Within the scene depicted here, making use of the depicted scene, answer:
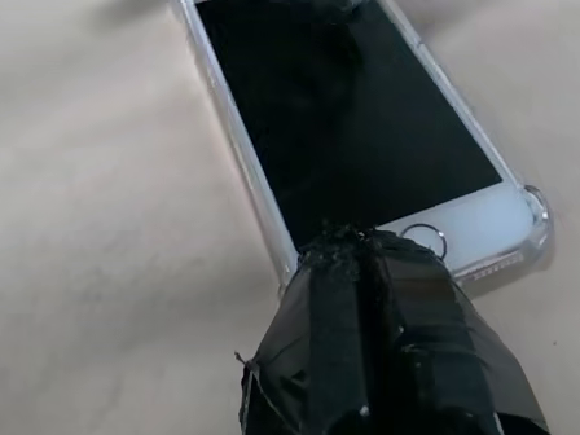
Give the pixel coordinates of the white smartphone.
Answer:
(343,126)

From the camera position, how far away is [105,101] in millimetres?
138

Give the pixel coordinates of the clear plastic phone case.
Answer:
(535, 215)

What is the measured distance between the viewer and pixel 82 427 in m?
0.100

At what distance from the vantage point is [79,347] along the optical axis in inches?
4.26

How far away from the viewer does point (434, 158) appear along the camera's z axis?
0.393 ft

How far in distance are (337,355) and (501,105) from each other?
0.095 m

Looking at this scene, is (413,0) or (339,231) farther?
(413,0)

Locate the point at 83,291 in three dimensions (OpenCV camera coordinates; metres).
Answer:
(-0.045, 0.016, 0.114)

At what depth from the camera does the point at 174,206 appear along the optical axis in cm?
12.2

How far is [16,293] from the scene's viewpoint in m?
0.115

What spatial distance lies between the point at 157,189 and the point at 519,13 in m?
0.113

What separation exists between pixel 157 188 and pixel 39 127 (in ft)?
0.128

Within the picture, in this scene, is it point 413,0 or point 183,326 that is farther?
point 413,0

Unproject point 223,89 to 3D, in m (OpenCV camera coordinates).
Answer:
(-0.017, -0.033, 0.132)

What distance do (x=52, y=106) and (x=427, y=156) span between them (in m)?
0.099

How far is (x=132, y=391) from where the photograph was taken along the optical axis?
0.103 m

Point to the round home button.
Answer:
(425,238)

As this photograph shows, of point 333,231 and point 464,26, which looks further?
point 464,26

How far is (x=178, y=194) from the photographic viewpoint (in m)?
0.123
